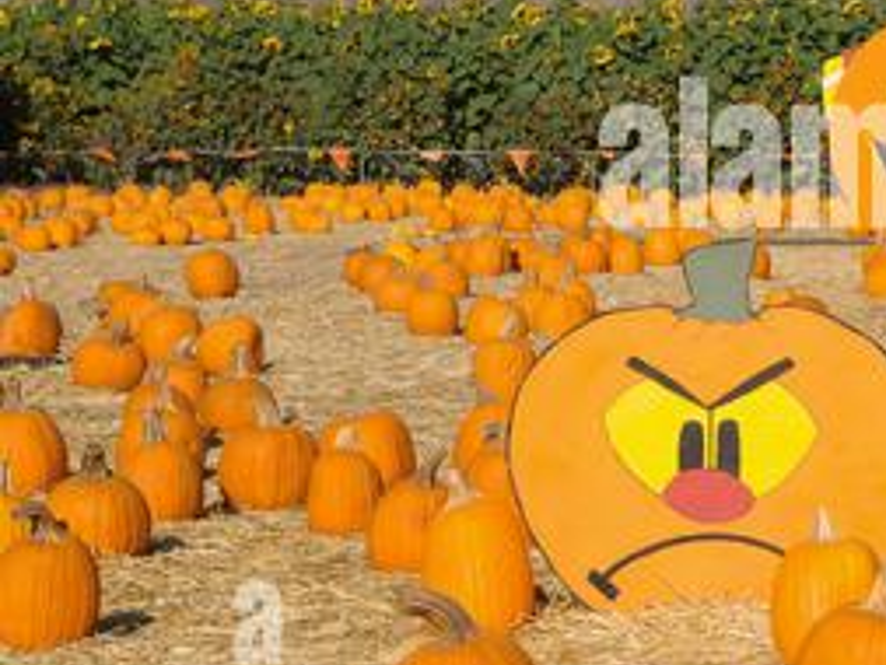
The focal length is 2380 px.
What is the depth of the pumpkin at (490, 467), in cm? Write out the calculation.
Endpoints: (495, 421), (507, 504)
Physical size ≈ 27.0 cm
Apparent size = √((507 − 495)² + (504 − 421)²) = 84 px
Depth = focal length × physical size / apparent size = 2380 × 27.0 / 84 = 765.0 cm
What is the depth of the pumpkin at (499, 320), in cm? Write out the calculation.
Endpoints: (463, 323), (525, 323)
Physical size ≈ 32.5 cm
Apparent size = 525 − 463 = 62 px
Depth = focal length × physical size / apparent size = 2380 × 32.5 / 62 = 1247.6 cm
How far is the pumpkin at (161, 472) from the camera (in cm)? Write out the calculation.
Endpoints: (140, 424), (201, 514)
Physical size ≈ 37.3 cm
Apparent size = √((201 − 140)² + (514 − 424)²) = 109 px
Depth = focal length × physical size / apparent size = 2380 × 37.3 / 109 = 814.4 cm
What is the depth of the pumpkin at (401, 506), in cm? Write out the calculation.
Endpoints: (440, 453), (394, 572)
Physical size ≈ 39.4 cm
Apparent size = √((440 − 394)² + (572 − 453)²) = 128 px
Depth = focal length × physical size / apparent size = 2380 × 39.4 / 128 = 732.6 cm
